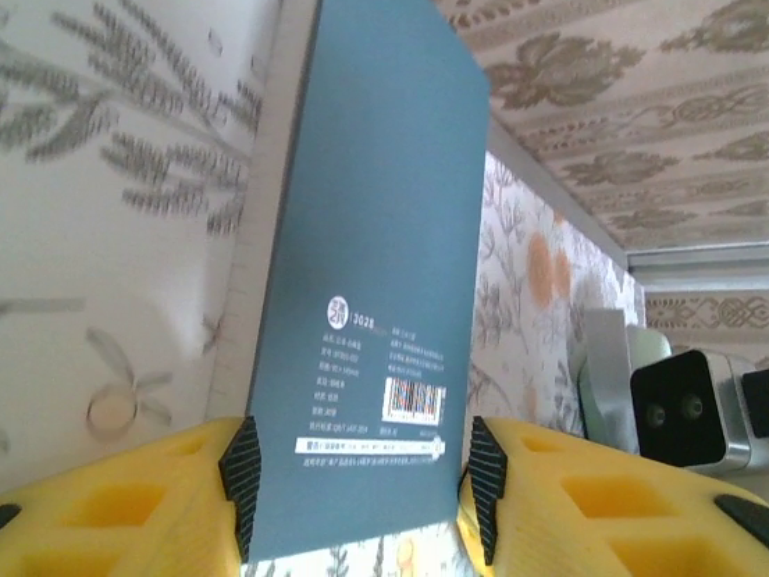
The side offset from the fingertips to the teal book at 371,257 works out to 0.2 cm right.
To point straight at the teal book at 371,257, the robot's hand shifts in its camera picture up.
The camera is separated from the teal book at 371,257 by 13.1 cm.
